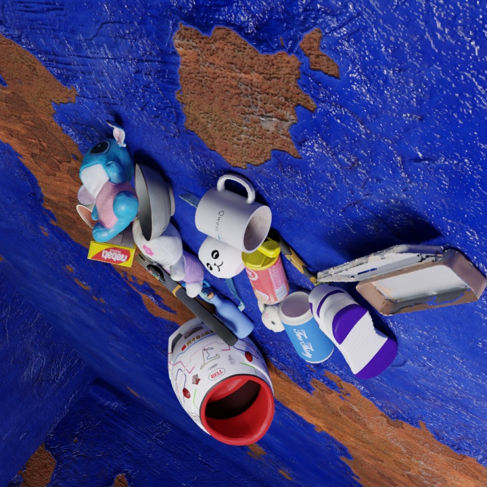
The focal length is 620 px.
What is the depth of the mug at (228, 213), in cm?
102.1
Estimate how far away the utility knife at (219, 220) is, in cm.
109.6
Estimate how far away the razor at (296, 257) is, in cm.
107.6
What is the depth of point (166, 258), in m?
1.276
